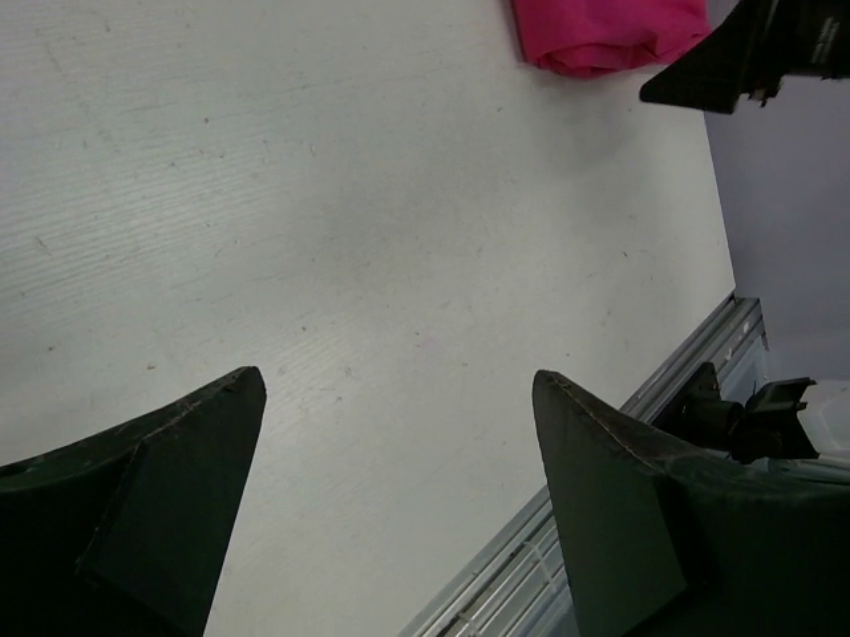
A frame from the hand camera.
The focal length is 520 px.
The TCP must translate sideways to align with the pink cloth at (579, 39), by 143 mm right.
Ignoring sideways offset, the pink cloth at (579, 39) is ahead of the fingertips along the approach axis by 386 mm.
